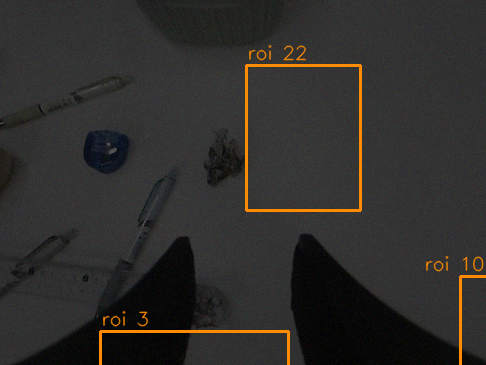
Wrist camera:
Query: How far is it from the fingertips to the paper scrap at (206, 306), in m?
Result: around 0.207m
